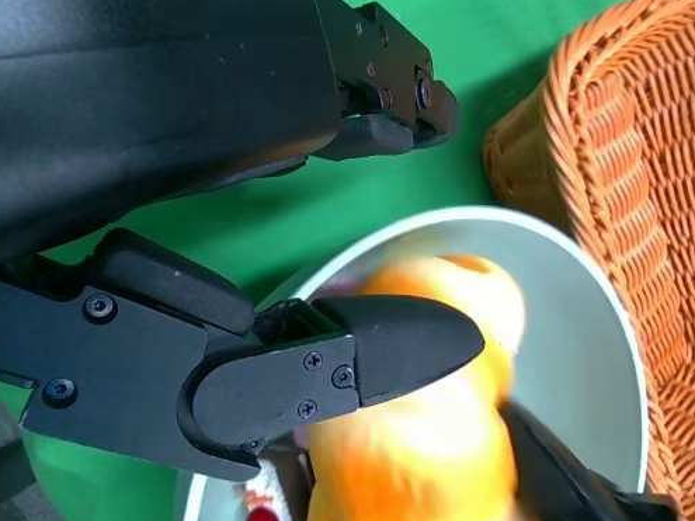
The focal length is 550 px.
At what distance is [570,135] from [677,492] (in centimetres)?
19.0

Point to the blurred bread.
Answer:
(428, 473)

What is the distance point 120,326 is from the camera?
0.10 m

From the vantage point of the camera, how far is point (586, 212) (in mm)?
231

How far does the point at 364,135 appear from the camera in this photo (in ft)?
0.47

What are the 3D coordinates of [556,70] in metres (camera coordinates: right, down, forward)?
(0.082, -0.074, 0.218)

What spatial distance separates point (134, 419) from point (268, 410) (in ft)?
0.09

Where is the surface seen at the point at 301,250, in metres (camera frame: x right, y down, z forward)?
(-0.021, -0.004, 0.258)

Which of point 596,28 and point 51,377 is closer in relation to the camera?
point 51,377

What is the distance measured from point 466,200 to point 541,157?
0.06 m

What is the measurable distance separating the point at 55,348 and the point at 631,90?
36.3 centimetres

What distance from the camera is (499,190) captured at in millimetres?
307

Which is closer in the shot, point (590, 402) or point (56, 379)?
point (56, 379)

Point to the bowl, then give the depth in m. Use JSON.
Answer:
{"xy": [611, 375], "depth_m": 0.243}

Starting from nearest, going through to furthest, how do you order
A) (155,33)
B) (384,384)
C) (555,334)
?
(155,33) → (384,384) → (555,334)

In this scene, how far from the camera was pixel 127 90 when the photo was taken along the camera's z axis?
72 millimetres

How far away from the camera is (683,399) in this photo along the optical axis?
0.37m

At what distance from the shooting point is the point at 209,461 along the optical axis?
10.8 centimetres

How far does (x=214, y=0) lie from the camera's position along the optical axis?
0.08 m
